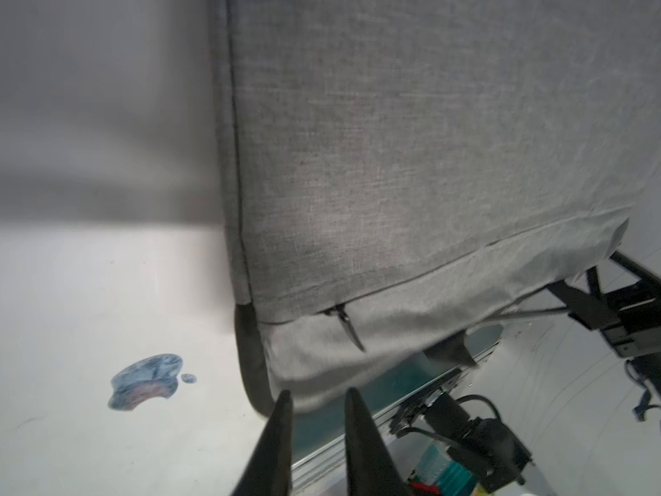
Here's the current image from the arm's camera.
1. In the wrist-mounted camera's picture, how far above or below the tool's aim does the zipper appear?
Up: 0.4 cm
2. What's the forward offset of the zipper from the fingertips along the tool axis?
4.6 cm
